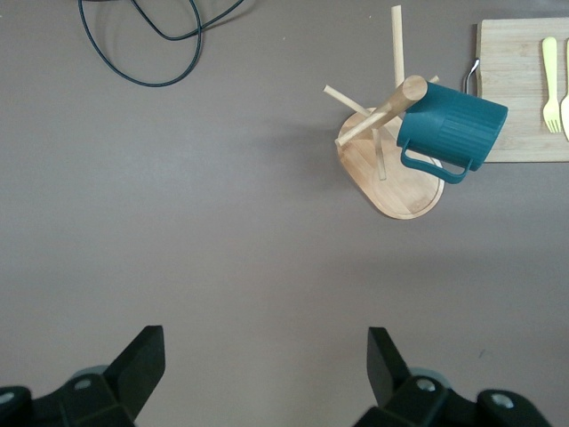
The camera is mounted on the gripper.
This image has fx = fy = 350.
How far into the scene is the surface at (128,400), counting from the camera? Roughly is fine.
The surface at (128,400) is at a depth of 12 cm.

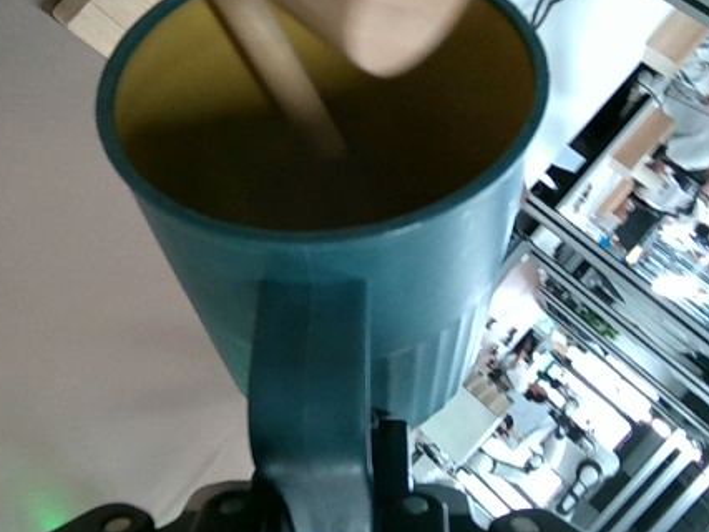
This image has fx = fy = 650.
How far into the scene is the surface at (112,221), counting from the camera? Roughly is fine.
The surface at (112,221) is at a depth of 53 cm.

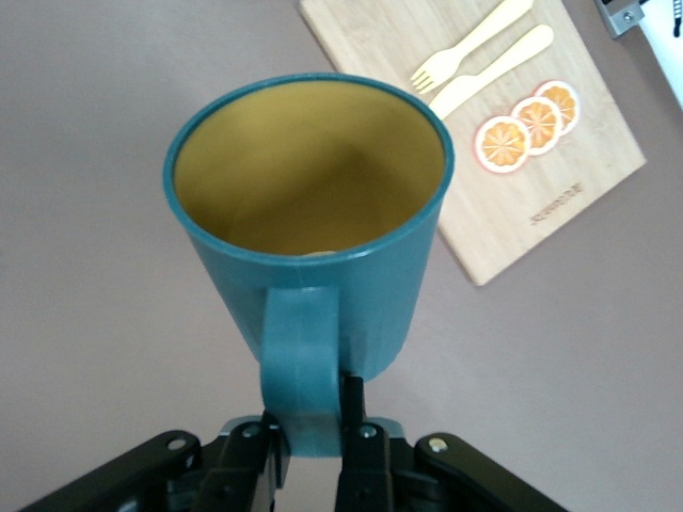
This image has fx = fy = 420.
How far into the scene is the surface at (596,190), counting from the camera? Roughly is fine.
The surface at (596,190) is at a depth of 45 cm.

